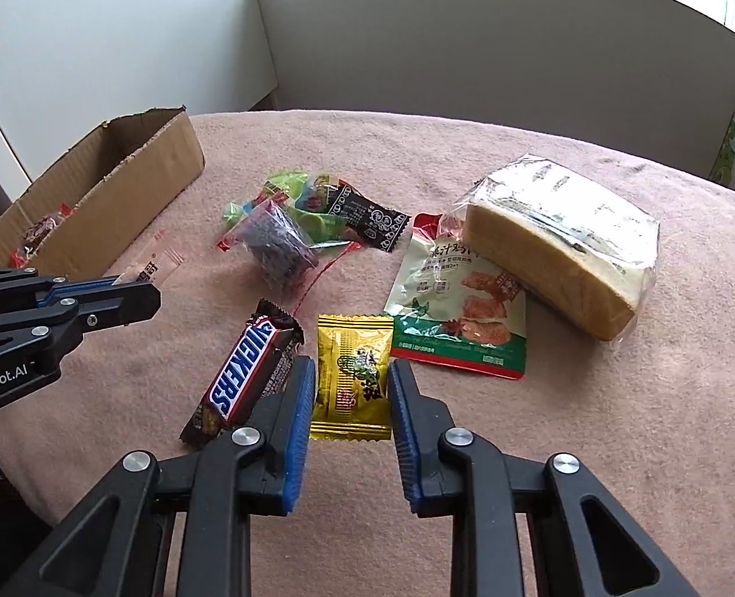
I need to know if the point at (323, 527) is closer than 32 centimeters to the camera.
Yep.

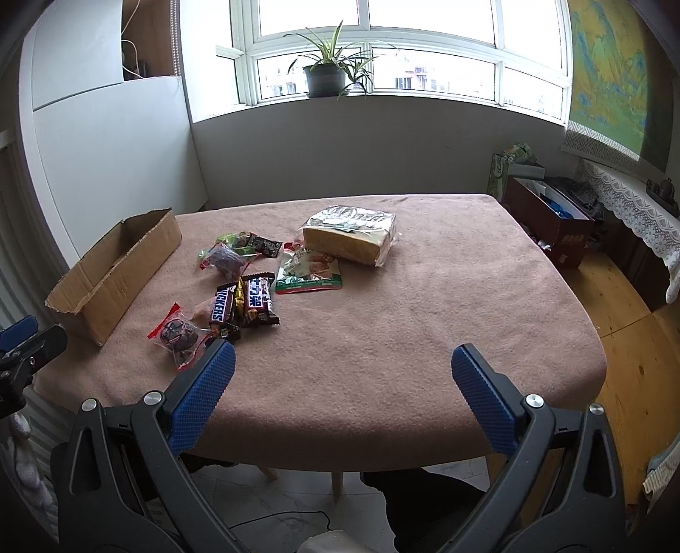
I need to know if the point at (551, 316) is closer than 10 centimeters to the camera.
Nope.

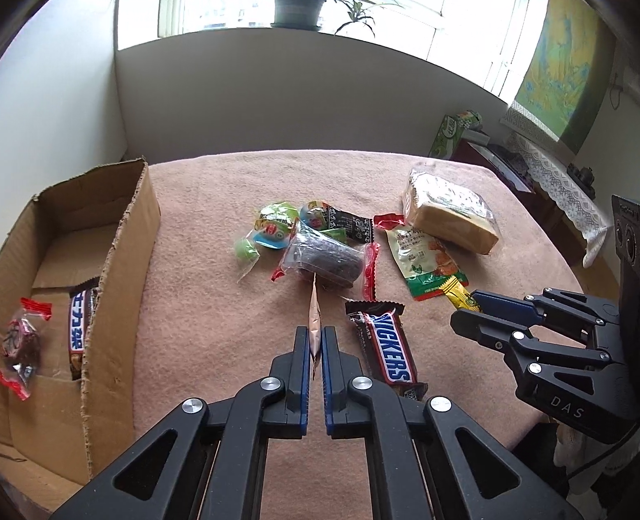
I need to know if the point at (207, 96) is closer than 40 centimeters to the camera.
Nope.

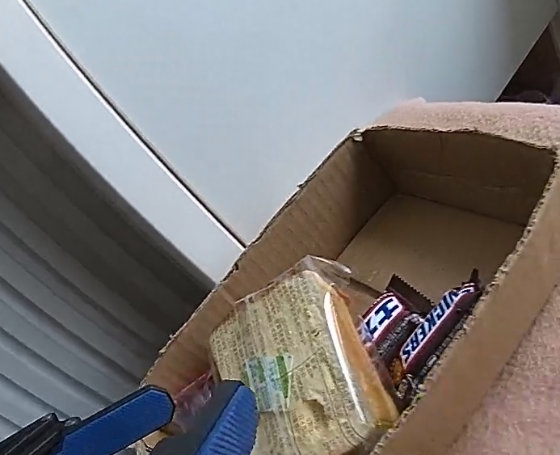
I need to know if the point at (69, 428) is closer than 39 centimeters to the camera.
Yep.

